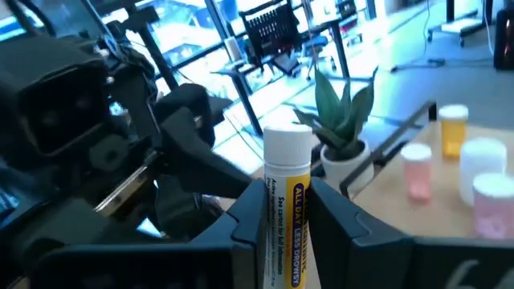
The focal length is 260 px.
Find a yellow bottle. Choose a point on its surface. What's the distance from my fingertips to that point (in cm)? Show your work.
Where the fingertips would meet: pixel (287, 189), depth: about 10.9 cm
Yellow bottle: pixel (454, 112), depth: about 28.7 cm
Ahead = object depth - fingertip depth = 28.7 - 10.9 = 17.8 cm
Right of the fingertips: about 20.3 cm
Down from the fingertips: about -5.5 cm
Straight-line distance = sqrt(ahead^2 + right^2 + down^2) = sqrt(17.8^2 + 20.3^2 + (-5.5)^2) = 27.6 cm
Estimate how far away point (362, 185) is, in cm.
33.3
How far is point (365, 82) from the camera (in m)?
3.00
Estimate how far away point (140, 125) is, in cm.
18.0
